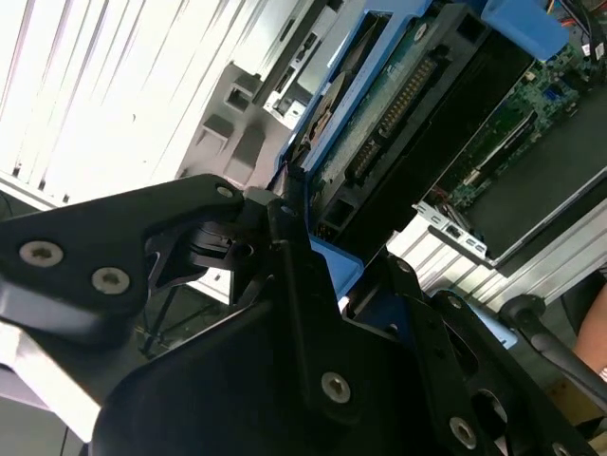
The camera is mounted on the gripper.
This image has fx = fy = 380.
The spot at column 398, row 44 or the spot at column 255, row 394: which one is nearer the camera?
Pretty sure it's the spot at column 255, row 394.

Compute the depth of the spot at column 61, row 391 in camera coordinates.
It's about 6.5 cm away.

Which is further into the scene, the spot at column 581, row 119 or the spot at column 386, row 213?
Looks like the spot at column 581, row 119.

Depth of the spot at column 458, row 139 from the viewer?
It's about 11.6 cm away.

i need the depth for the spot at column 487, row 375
Depth: 10.2 cm.

